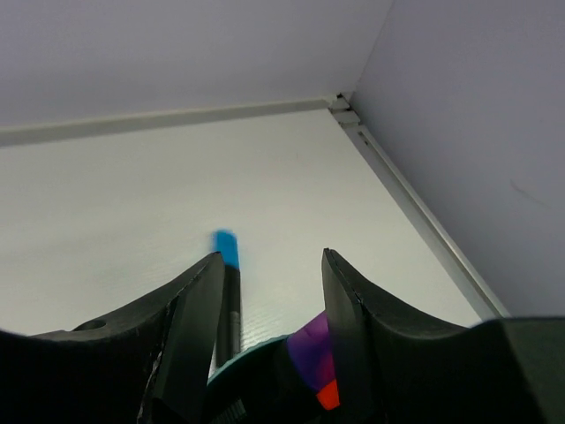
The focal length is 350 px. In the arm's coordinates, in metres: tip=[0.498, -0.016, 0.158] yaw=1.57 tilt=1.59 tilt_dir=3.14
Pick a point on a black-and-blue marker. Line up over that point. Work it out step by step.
Black-and-blue marker: at (228, 340)
Going straight down, the gripper lands at: (243, 359)
Gap right in the picture ≈ -0.013 m
Gap up in the picture ≈ 0.008 m
Picture right, in the arm's axes = (cos(yaw), sin(yaw)) = (cos(1.57), sin(1.57)) = (0.001, 1.000)
Picture up, in the arm's axes = (-sin(yaw), cos(yaw)) = (-1.000, 0.001)
Move = gap right × picture right + gap up × picture up = -0.013 × (0.001, 1.000) + 0.008 × (-1.000, 0.001) = (-0.008, -0.013) m
New position = tip + move = (0.498, -0.016) + (-0.008, -0.013) = (0.490, -0.029) m
Distance to move = √((-0.008)² + (-0.013)²) = 0.015 m
Lined up to begin with (within 0.02 m)? 0.015 < 0.02, so yes
